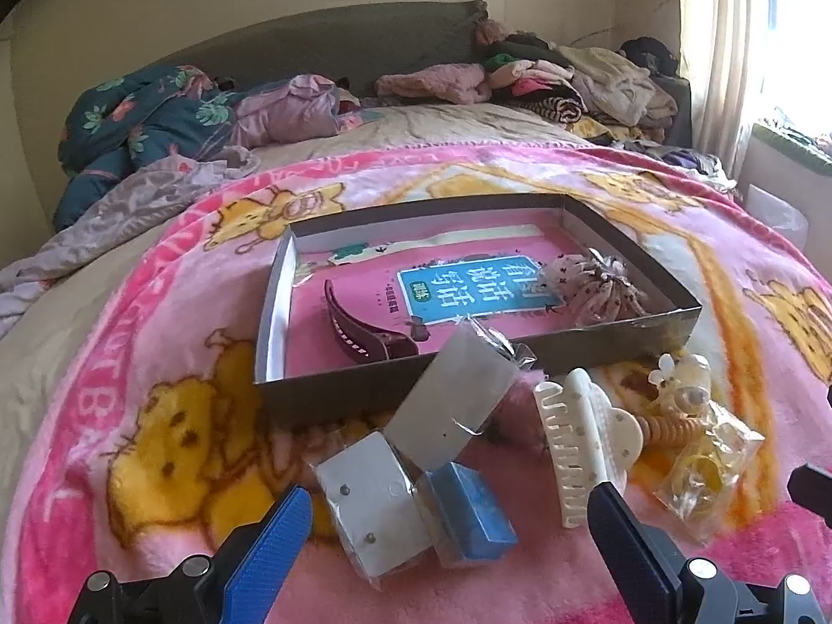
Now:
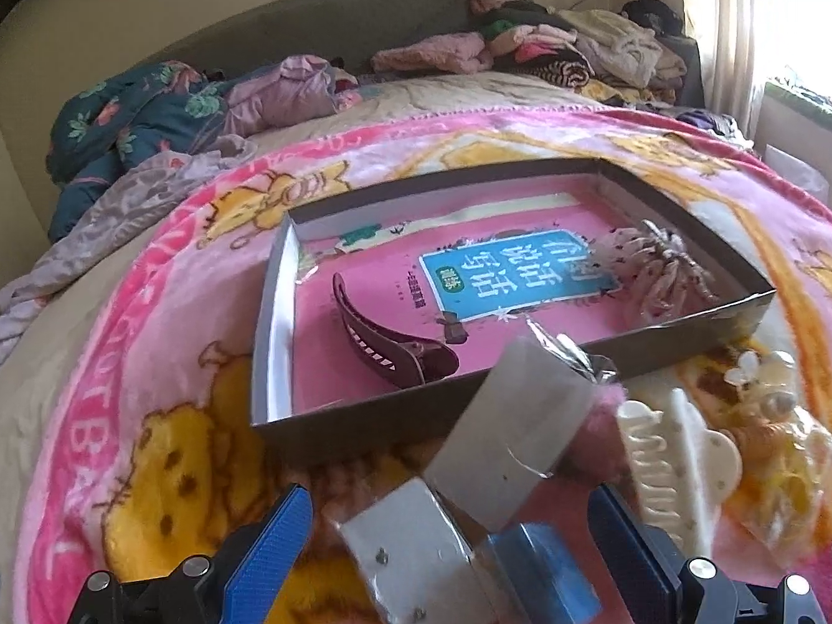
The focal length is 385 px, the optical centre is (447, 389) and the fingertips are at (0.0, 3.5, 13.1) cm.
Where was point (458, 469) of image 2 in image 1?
[408, 426]
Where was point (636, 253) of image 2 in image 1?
[578, 275]
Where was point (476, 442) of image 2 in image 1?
[423, 406]
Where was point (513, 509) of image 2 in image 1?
[449, 458]
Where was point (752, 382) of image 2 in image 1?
[668, 379]
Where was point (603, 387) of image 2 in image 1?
[524, 369]
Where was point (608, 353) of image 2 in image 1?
[529, 343]
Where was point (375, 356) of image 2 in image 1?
[354, 346]
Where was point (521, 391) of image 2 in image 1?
[460, 369]
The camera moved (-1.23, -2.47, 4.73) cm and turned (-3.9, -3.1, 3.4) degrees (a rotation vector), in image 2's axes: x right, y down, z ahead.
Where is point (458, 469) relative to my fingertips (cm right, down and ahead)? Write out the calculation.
In image 1: (408, 426)
Lens distortion: small
Without the rotation = (408, 426) rotated by (3.9, 3.1, -3.4) degrees = (431, 401)
Parallax in y = 401 - 469 = -68 px
Pixels from centre = 401 - 389 = 12 px
Depth = (focal length * move down - pixels from centre * move ahead) / parallax = (385 * (-2.47) - 12 * 4.73) / (-68) = (-950.95 - 56.76) / (-68) = -1007.71 / (-68) = 14.8 cm
Right of the camera = (x - centre x) * depth / focal length = (458 - 447) * 14.8 / 385 = 0.4 cm
Down from the camera = (y - centre y) * depth / focal length = (469 - 389) * 14.8 / 385 = 3.1 cm
From the fingertips = (right, down, depth) - fingertips = (0.4, 3.1, 14.8) - (0.0, 3.5, 13.1) = (0.4, -0.4, 1.7) cm
If I closed now, would that point be between the fingertips? no
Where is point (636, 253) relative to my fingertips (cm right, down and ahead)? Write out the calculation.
In image 1: (578, 275)
Lens distortion: too large to triangulate
Depth ≈ 20.9 cm
Right of the camera ≈ 11.9 cm
Down from the camera ≈ -8.5 cm
From the fingertips = (right, down, depth) - fingertips = (11.9, -8.5, 20.9) - (0.0, 3.5, 13.1) = (11.9, -12.0, 7.8) cm
If I closed now, would that point be between the fingertips? no
